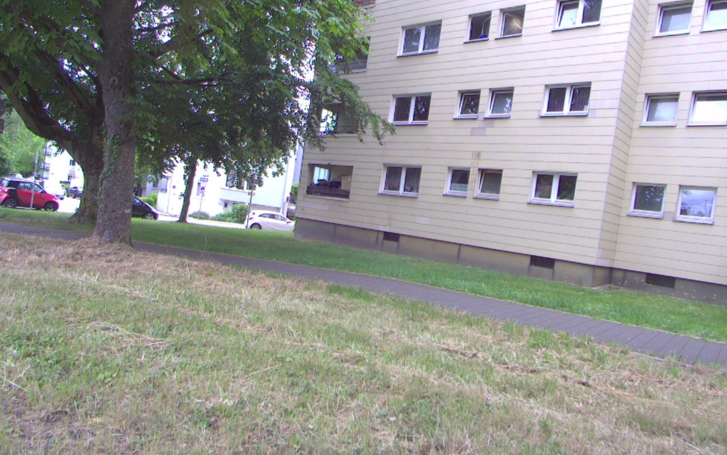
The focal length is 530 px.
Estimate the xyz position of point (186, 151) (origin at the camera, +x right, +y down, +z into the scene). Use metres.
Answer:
(-6.80, -2.78, 20.40)

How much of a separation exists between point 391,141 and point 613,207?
28.1ft

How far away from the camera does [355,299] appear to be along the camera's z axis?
27.2ft

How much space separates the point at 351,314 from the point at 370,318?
32 cm

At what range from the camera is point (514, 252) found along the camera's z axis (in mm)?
17022

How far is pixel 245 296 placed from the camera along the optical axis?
6740 millimetres

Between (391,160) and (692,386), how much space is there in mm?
16123

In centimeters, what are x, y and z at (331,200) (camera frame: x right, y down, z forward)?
(-137, -112, 2283)

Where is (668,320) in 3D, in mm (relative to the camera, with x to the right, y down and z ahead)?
(5658, 1654, 9779)

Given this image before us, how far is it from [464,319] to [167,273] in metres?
4.25

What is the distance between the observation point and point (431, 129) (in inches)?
772

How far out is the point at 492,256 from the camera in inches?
691

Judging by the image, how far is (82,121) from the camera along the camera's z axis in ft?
62.8

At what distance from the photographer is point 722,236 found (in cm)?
1454

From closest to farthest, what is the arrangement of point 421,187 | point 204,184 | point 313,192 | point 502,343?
point 502,343 < point 421,187 < point 313,192 < point 204,184

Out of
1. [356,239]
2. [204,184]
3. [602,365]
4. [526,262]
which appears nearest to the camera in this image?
[602,365]

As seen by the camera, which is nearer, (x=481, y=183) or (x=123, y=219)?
(x=123, y=219)

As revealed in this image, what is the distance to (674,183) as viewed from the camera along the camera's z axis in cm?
1543

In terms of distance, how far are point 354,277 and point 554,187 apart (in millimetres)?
8146

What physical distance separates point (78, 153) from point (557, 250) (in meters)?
15.3

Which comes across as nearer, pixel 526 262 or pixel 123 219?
pixel 123 219

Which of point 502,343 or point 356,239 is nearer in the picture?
point 502,343

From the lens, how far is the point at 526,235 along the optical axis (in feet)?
55.1
